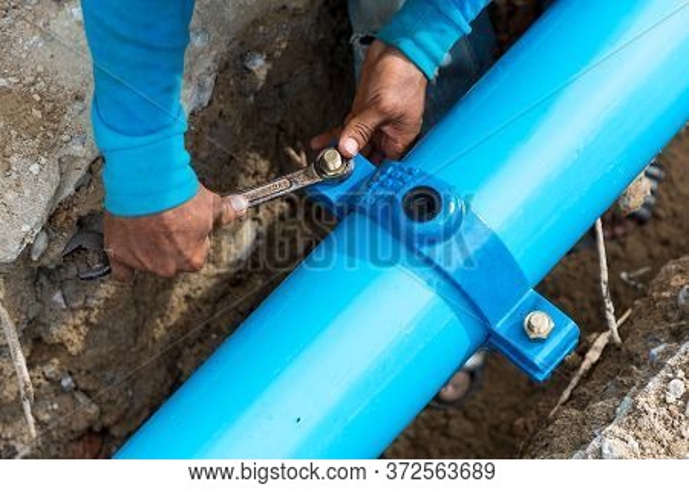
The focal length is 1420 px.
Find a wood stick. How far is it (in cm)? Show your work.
Position in the image: (605, 284)
Edges: (597, 219), (616, 343)
Size in the image = √((616 − 597)² + (343 − 219)²) = 125 px
True size ≈ 11.7 cm
Depth = focal length × true size ÷ size in the image = 1420 × 11.7 ÷ 125 = 132.9 cm
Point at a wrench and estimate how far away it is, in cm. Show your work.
Position in the image: (253, 195)
Edges: (63, 256), (351, 161)
Size in the image = √((351 − 63)² + (256 − 161)²) = 303 px
True size ≈ 26.6 cm
Depth = focal length × true size ÷ size in the image = 1420 × 26.6 ÷ 303 = 124.7 cm
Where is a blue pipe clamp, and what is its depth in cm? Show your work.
Position in the image: (461, 258)
Edges: (357, 163), (565, 356)
Size in the image = √((565 − 357)² + (356 − 163)²) = 284 px
True size ≈ 23.7 cm
Depth = focal length × true size ÷ size in the image = 1420 × 23.7 ÷ 284 = 118.5 cm
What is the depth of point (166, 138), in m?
1.182
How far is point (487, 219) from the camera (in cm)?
118.4
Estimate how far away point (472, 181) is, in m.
1.188
